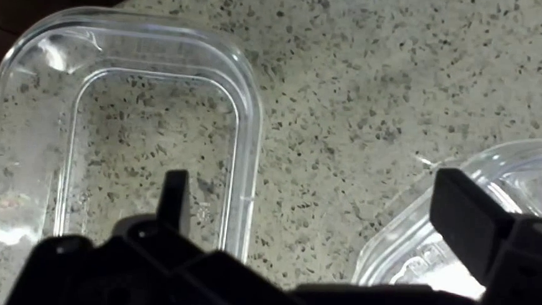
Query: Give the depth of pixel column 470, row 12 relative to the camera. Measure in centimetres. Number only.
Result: 26.4
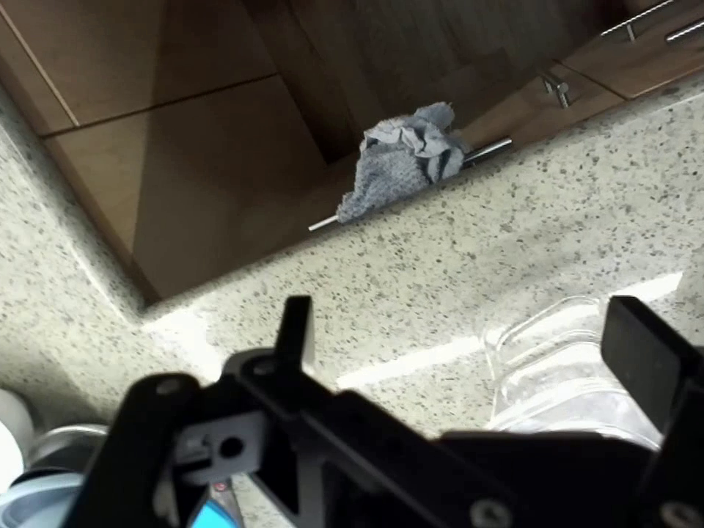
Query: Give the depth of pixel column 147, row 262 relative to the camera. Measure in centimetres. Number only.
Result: 57.0
